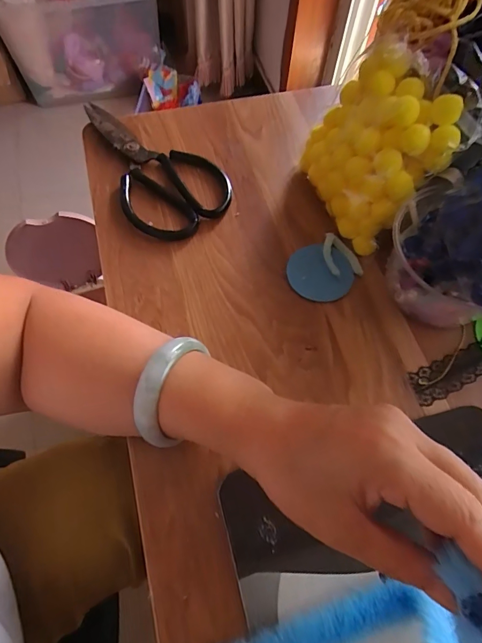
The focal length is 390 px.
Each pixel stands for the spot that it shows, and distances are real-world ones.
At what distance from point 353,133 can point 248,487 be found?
0.281m

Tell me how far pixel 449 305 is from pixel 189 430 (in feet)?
0.716

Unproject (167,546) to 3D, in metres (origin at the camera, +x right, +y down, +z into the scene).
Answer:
(-0.047, 0.145, 0.251)

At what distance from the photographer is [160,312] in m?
0.327

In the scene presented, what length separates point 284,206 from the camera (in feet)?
1.228

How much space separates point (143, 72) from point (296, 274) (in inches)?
50.33

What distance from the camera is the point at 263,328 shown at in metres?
0.322

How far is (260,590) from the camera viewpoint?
0.242 meters

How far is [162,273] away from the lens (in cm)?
34.1

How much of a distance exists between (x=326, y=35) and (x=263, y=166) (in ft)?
3.113

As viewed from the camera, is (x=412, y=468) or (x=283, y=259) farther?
(x=283, y=259)

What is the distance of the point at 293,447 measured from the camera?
187 mm

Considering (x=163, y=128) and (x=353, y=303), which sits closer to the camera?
(x=353, y=303)

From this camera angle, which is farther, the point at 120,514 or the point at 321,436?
the point at 120,514

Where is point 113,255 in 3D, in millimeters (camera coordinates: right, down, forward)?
(-117, -60, 358)

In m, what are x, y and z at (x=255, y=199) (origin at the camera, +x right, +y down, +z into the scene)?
(0.014, -0.117, 0.374)

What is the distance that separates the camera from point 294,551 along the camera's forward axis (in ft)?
0.824

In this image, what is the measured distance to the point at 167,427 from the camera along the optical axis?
0.753ft

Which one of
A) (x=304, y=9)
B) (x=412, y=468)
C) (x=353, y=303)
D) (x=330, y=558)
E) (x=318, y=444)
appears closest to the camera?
(x=412, y=468)

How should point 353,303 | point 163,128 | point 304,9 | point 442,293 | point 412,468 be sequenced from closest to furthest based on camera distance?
1. point 412,468
2. point 442,293
3. point 353,303
4. point 163,128
5. point 304,9

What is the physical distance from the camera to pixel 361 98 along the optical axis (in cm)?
30.7

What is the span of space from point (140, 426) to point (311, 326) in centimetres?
16.0

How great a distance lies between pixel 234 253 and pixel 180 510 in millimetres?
211
